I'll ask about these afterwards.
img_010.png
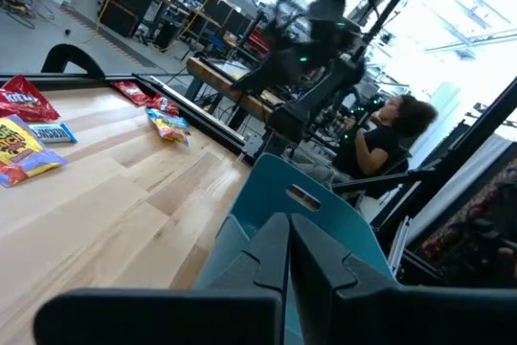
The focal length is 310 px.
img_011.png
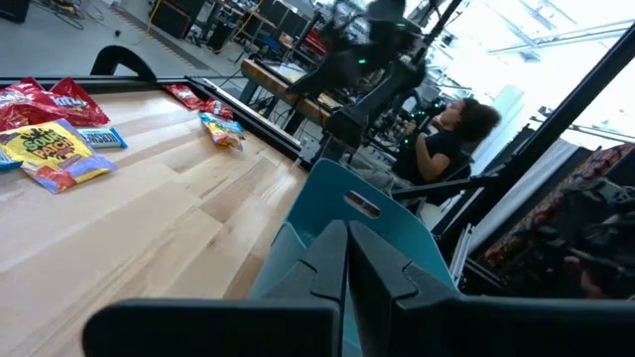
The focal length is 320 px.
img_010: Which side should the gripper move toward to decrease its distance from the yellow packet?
left
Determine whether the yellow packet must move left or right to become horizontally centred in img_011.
right
